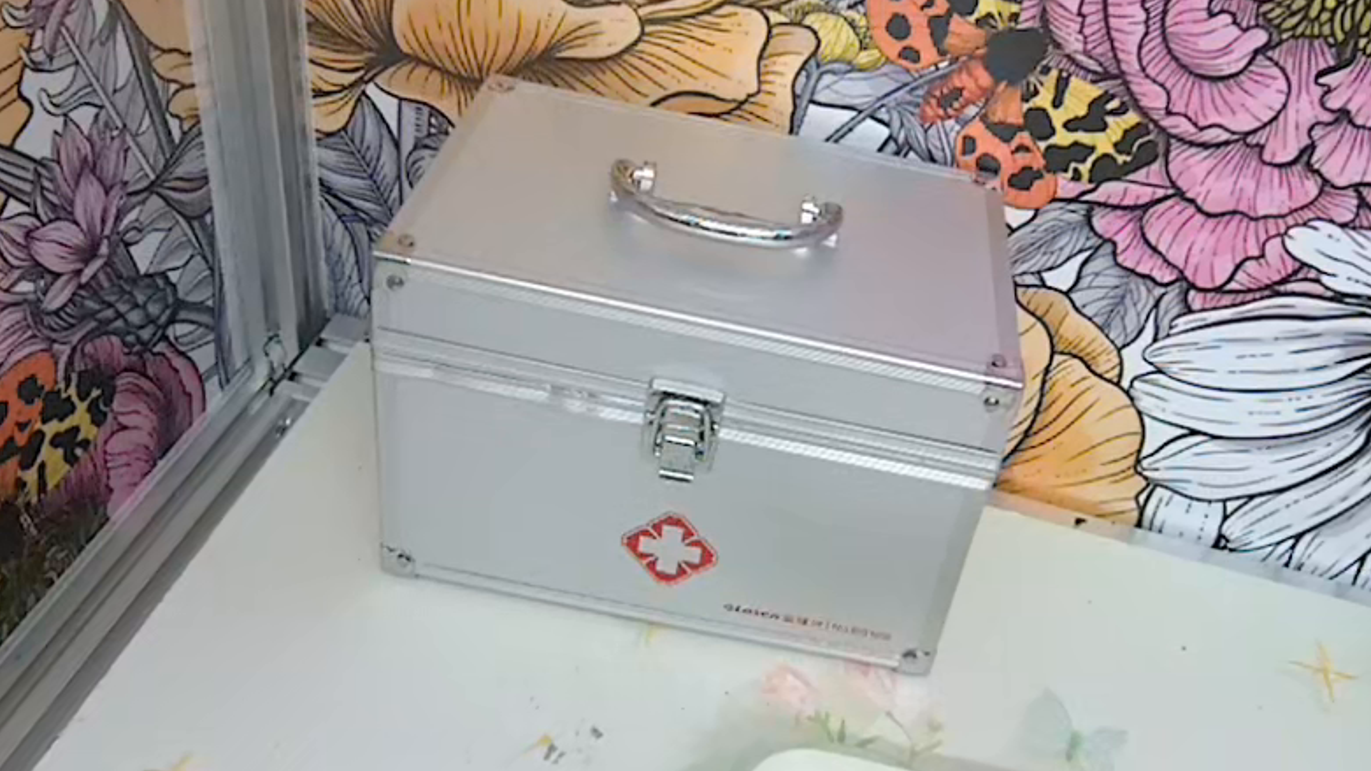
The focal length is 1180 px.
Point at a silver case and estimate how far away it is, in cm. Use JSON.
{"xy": [569, 322], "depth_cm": 44.9}
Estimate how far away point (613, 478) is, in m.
0.49
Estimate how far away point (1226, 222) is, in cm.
56.1
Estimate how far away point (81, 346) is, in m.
0.53
